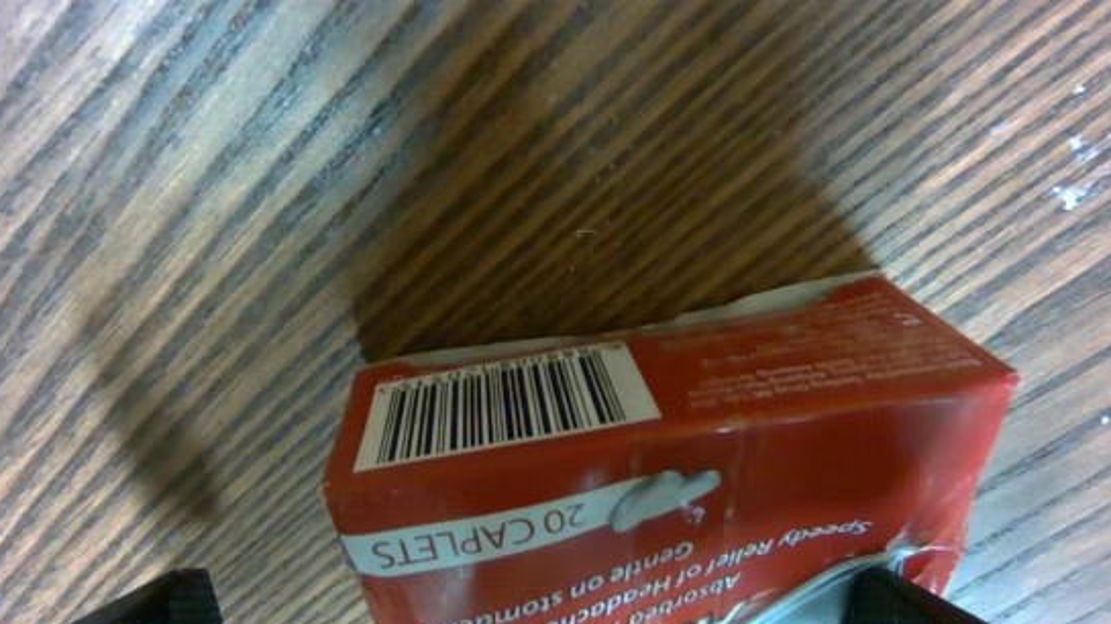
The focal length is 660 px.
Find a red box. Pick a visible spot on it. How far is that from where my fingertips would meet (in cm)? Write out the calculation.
Where the fingertips would meet: at (520, 607), depth ≈ 9.5 cm
Red box: at (594, 490), depth ≈ 6.6 cm
Forward = object depth - fingertip depth = 6.6 - 9.5 = -2.9 cm
Right of the fingertips ≈ 0.7 cm
Down from the fingertips ≈ -2.2 cm
Distance = √(forward² + right² + down²) = √((-2.9)² + 0.7² + (-2.2)²) = 3.7 cm
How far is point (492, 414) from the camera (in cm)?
7.1
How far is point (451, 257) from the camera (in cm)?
8.6
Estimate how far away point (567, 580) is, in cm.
7.1
